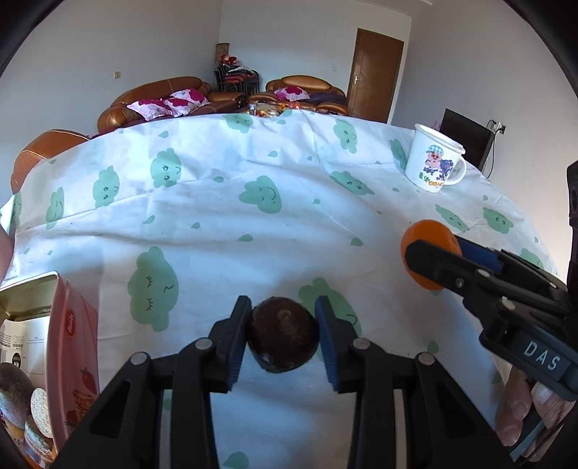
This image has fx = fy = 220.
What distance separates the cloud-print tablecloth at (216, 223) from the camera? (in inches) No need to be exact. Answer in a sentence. From the viewpoint of this photo, the cloud-print tablecloth at (216, 223) is 8 in away.
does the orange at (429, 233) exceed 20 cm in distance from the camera no
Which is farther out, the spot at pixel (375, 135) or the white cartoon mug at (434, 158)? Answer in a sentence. In terms of distance to the camera, between the spot at pixel (375, 135) and the white cartoon mug at (434, 158) the larger belongs to the spot at pixel (375, 135).
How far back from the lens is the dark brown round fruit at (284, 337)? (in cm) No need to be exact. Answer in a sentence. The camera sees the dark brown round fruit at (284, 337) at a depth of 9 cm.
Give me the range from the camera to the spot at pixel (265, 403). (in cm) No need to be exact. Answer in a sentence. The camera sees the spot at pixel (265, 403) at a depth of 10 cm.
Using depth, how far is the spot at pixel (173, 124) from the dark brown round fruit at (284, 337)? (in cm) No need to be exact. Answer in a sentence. The segment joining the spot at pixel (173, 124) and the dark brown round fruit at (284, 337) has a length of 31 cm.
